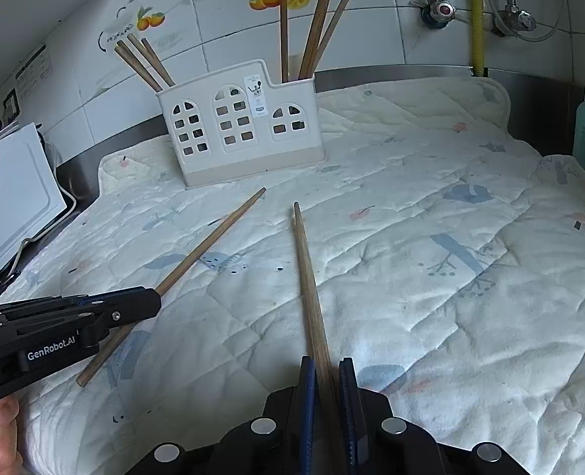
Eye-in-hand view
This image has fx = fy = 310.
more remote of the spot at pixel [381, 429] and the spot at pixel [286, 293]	The spot at pixel [286, 293].
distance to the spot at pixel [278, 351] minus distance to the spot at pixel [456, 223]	-2.3 in.
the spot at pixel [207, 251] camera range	9.4 in.
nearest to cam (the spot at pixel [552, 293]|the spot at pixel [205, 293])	The spot at pixel [552, 293].
